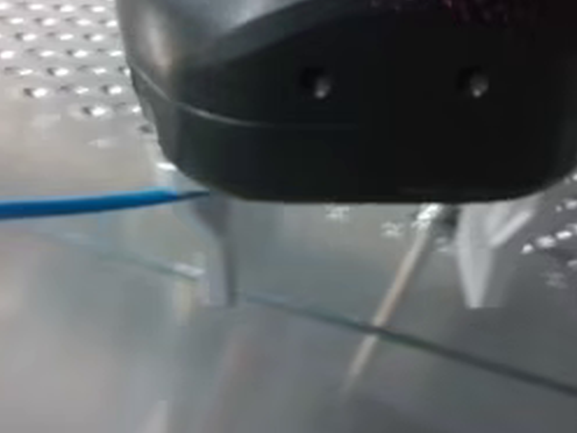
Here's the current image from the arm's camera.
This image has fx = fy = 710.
Can you tell how much farther the camera is from the spot at [392, 294] than from the spot at [96, 280]? No need to be exact.
3 cm

How far away does the spot at [63, 73] sit from the point where this was shot? No need to be exact.
26 cm

Which is further into the scene, the spot at [401, 247] or the spot at [547, 399]?
the spot at [401, 247]

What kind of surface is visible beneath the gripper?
Shiny metal, partly perforated

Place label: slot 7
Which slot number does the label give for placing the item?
The label says the item goes in slot 7.

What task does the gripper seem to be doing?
It seems to be handling or reaching for a thin, stick-like item.

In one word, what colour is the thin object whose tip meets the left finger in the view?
Blue

